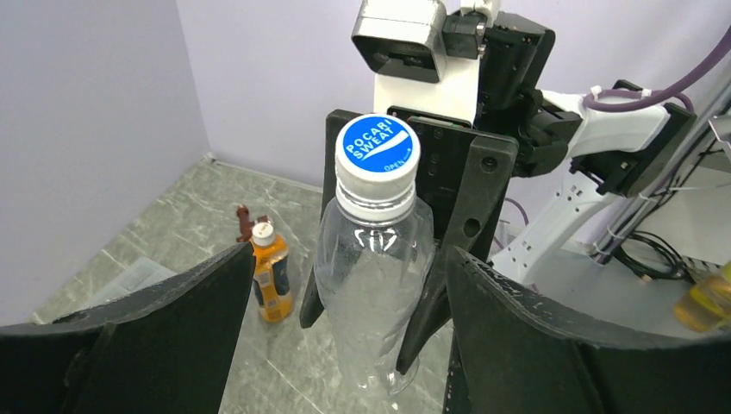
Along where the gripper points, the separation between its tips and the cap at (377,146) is 0.018 m.
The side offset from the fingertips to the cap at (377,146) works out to 0.010 m right.
